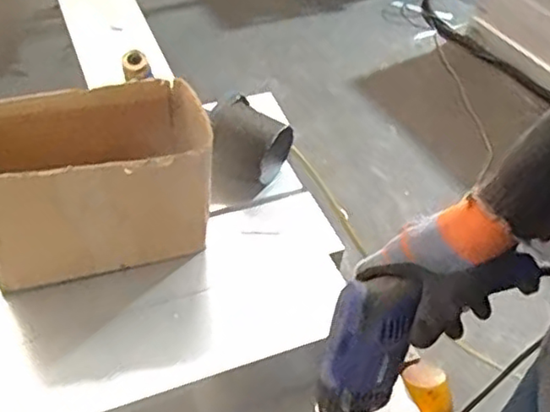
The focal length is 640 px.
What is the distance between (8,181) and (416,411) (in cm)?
53.6

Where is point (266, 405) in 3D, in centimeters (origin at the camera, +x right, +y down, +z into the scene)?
(-0.9, 21.9, 70.1)

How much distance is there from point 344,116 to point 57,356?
1.703 metres

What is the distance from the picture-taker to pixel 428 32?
94.60 inches

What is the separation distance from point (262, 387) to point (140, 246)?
0.661 ft

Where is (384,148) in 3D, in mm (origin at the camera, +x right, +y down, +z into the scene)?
(335, -177, 1972)

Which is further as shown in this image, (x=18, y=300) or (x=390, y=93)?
(x=390, y=93)

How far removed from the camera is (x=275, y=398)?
2.314 feet

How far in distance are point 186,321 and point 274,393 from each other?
0.409 ft

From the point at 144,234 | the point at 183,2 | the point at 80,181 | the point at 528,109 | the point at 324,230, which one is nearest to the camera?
the point at 80,181

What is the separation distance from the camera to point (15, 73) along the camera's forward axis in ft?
7.154

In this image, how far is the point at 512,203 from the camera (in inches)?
19.36

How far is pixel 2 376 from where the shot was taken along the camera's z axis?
27.19 inches

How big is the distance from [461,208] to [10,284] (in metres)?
0.450

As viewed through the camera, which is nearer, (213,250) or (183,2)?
(213,250)

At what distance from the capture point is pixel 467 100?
2251 millimetres

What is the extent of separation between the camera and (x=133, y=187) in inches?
26.02

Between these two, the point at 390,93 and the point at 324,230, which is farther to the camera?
the point at 390,93

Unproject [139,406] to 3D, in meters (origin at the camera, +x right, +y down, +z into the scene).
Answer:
(-0.132, 0.197, 0.619)

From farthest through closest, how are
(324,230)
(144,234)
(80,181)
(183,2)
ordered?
(183,2) > (324,230) > (144,234) > (80,181)

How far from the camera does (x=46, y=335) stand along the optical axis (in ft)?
2.101

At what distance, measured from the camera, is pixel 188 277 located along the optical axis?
2.348 ft

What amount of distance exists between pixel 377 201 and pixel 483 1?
0.802 m
